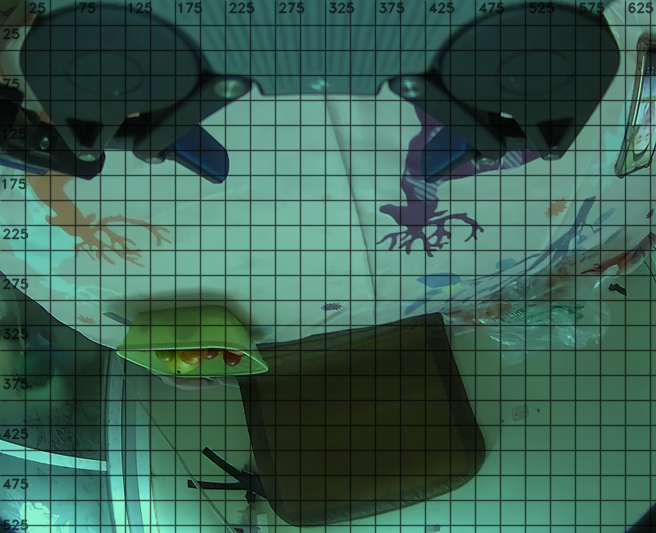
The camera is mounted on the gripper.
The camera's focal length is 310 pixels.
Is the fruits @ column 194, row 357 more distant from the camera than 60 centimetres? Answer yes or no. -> No.
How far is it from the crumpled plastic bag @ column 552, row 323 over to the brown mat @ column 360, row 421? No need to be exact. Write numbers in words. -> Thirty-five centimetres.
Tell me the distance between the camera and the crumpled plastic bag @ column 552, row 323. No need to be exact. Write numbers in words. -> Thirty-seven centimetres.
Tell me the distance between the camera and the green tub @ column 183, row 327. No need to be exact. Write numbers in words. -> Thirty centimetres.
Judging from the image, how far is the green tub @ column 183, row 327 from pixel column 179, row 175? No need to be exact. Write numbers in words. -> Nineteen centimetres.
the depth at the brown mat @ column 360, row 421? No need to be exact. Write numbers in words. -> Forty-five centimetres.
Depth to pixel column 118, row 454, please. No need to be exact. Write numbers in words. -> Forty-three centimetres.
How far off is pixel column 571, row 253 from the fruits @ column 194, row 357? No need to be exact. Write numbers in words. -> Fifty-four centimetres.
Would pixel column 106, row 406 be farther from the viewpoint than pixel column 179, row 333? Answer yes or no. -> Yes.
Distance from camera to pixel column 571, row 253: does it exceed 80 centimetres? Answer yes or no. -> No.
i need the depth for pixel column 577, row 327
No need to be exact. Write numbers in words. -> Thirty-three centimetres.
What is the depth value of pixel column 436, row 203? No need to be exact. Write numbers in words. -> Twenty-three centimetres.
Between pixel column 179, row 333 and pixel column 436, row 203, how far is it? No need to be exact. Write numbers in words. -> Twenty-eight centimetres.
